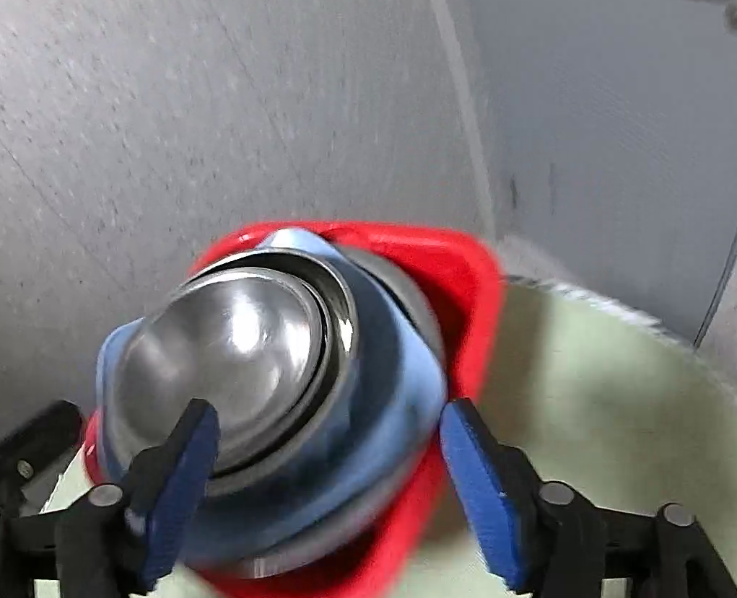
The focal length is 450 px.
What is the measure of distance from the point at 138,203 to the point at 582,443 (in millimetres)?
1146

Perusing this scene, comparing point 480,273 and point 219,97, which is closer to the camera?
point 480,273

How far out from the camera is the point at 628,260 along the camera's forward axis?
1160mm

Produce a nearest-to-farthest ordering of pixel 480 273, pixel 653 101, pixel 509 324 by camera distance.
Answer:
pixel 480 273
pixel 509 324
pixel 653 101

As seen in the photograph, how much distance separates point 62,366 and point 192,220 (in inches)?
26.42

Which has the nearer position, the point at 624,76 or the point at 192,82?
the point at 624,76

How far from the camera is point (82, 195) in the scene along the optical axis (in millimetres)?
945

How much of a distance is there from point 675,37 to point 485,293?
79.0cm

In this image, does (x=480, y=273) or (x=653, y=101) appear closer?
(x=480, y=273)

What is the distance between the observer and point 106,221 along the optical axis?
102.5cm

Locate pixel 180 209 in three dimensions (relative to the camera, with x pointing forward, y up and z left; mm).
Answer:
(1131, 245, 513)

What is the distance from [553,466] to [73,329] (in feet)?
4.47

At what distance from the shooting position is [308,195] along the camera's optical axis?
1.34 metres

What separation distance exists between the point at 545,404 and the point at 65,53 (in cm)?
109.4

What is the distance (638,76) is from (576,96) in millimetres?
239

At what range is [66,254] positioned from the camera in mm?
1006

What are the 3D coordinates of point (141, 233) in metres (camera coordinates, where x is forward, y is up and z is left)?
(1.106, 0.179, 0.621)

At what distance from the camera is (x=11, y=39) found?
613 millimetres

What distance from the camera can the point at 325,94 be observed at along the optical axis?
1151 millimetres

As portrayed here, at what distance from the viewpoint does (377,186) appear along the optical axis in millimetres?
1459

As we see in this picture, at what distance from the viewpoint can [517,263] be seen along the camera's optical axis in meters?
1.64

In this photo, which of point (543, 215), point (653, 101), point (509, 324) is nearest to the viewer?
point (509, 324)

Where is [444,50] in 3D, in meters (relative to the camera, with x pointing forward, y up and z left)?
(1.245, 0.781, -0.252)
